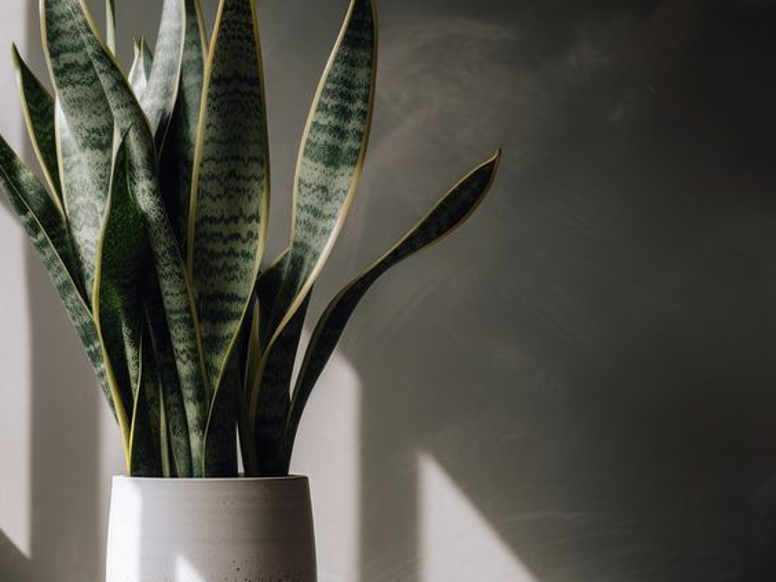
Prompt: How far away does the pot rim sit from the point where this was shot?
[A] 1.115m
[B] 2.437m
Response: A

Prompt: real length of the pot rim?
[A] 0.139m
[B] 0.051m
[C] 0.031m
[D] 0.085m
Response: A

